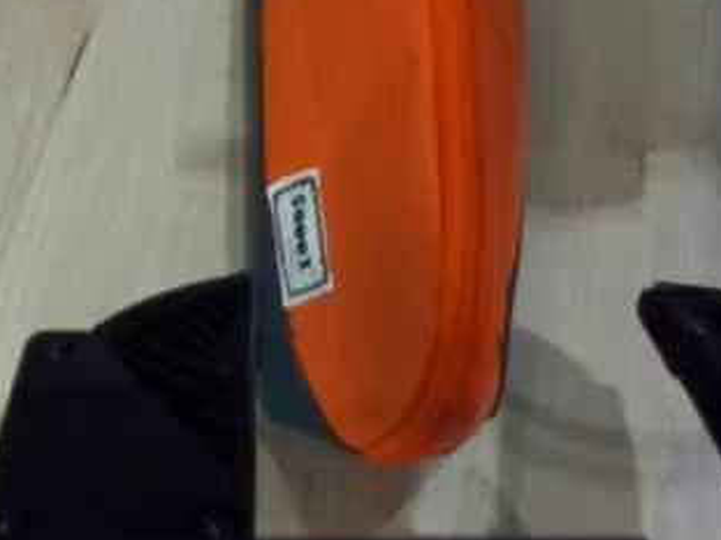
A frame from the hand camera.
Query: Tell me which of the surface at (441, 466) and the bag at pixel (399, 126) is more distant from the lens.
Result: The surface at (441, 466).
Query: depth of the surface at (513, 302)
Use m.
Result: Approx. 0.300 metres.
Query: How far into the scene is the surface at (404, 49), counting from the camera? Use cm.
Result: Approx. 21.9 centimetres.
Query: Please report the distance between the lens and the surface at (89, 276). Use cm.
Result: Approx. 27.1 centimetres.
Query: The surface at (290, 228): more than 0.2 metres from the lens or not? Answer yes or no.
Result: Yes.
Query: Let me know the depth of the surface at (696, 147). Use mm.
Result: Approx. 335 millimetres.
